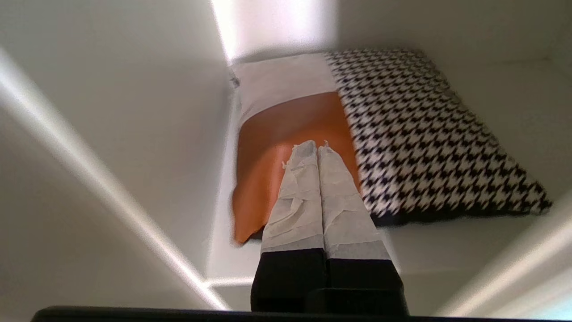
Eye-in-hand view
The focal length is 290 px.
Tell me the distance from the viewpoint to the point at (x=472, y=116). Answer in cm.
44.8
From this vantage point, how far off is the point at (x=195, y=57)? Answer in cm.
43.4
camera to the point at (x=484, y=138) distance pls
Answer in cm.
40.8
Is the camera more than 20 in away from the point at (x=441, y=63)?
Yes.
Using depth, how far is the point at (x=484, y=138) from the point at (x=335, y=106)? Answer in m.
0.213
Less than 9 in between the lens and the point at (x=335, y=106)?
No.
